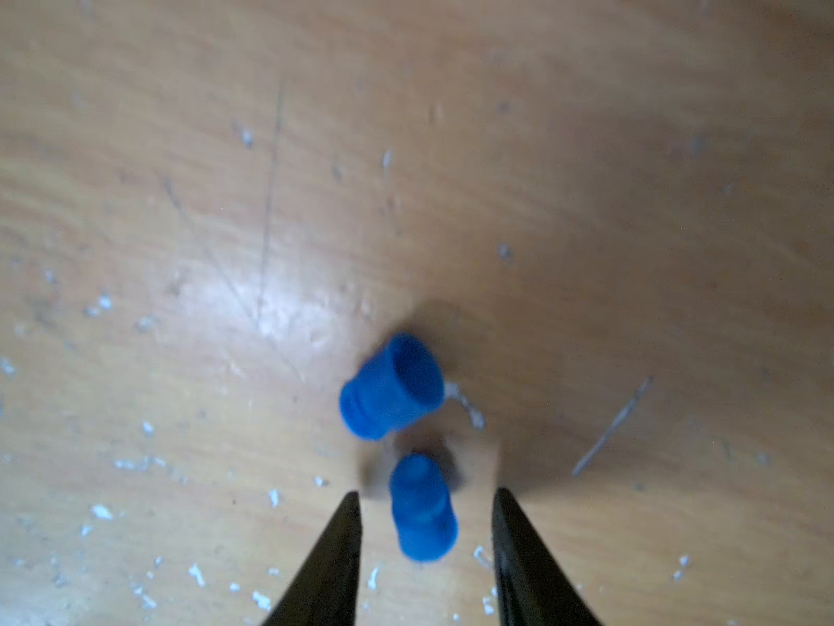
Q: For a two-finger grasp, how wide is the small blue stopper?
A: 1.4 centimeters.
